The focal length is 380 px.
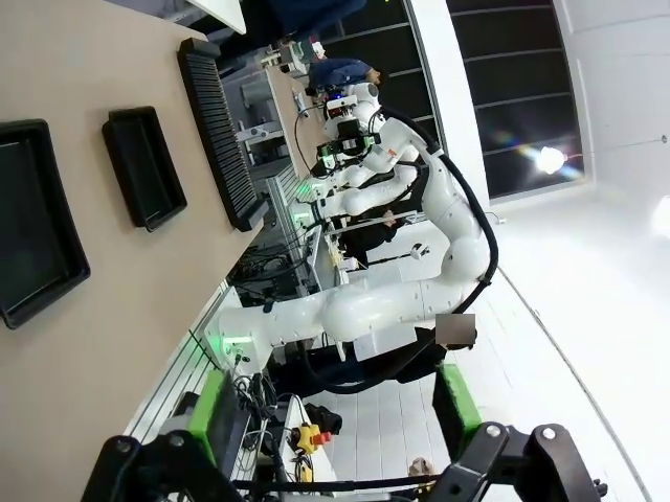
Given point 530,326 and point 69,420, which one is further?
point 530,326

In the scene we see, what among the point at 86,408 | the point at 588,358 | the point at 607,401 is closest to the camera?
the point at 86,408

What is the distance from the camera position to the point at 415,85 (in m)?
4.82

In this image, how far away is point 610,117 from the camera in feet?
12.56

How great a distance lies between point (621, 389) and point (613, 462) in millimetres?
654

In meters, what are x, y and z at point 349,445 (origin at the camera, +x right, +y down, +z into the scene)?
(0.109, 1.522, 2.788)

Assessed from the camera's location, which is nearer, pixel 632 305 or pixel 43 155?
pixel 43 155

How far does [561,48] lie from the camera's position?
4253 mm

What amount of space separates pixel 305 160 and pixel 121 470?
220.4cm

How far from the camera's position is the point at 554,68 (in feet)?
14.44

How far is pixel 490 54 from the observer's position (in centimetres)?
446.9

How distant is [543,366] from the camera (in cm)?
273.8

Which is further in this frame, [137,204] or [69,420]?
[137,204]

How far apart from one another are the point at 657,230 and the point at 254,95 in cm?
485.2

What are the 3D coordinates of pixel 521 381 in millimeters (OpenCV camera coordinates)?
(1521, 1023, 2719)

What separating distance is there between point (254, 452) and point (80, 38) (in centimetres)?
106.8

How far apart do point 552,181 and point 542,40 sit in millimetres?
2167

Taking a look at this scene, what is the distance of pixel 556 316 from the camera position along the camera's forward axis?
3.15 metres

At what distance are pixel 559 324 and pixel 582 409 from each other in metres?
0.98

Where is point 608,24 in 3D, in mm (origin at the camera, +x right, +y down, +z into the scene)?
(3307, -2804, 3062)

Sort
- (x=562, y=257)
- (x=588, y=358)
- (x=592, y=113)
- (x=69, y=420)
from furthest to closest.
(x=592, y=113) > (x=562, y=257) > (x=588, y=358) > (x=69, y=420)

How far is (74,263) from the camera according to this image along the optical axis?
1.168 ft

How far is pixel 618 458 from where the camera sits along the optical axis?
174.8cm
